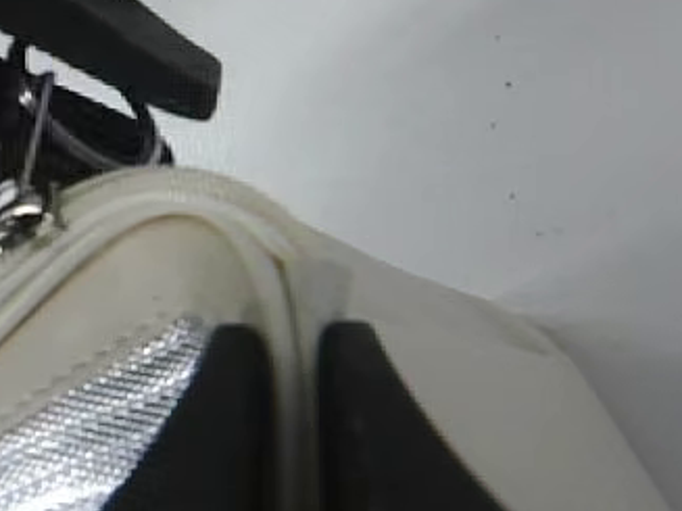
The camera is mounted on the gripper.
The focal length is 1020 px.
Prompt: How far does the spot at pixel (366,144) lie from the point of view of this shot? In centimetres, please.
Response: ~28.1 centimetres

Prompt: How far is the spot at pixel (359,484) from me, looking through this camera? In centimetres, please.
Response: ~8.6 centimetres

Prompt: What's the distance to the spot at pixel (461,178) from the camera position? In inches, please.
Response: ~10.4 inches

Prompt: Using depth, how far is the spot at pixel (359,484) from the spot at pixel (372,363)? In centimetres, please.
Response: ~2.2 centimetres

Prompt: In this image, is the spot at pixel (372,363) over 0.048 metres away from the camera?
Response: yes

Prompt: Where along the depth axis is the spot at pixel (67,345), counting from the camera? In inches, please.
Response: ~4.8 inches

